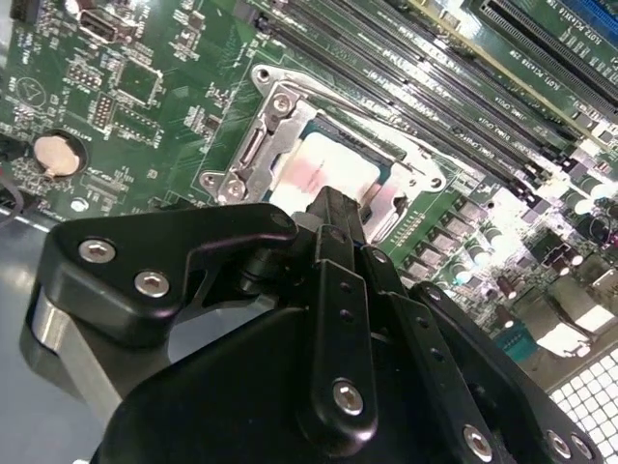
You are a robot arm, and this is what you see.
Range to the spot at pixel (318, 180) in cm? Format: JSON
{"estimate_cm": 17.8}
Which has the larger distance to the camera, the spot at pixel (264, 404) or the spot at pixel (245, 171)? Format: JSON
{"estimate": "spot at pixel (245, 171)"}
Which is the closer of the two, the spot at pixel (147, 41) or the spot at pixel (447, 232)? Format: JSON
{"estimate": "spot at pixel (147, 41)"}
What depth does the camera see the spot at pixel (570, 205) at in cm? Format: JSON
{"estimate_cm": 18.6}
Depth estimate for the spot at pixel (590, 432), please. Use cm. Format: JSON
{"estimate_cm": 18.5}
What's the length of the vector from the spot at pixel (447, 232) to the spot at pixel (570, 205) in cm? Format: JSON
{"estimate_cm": 5.9}
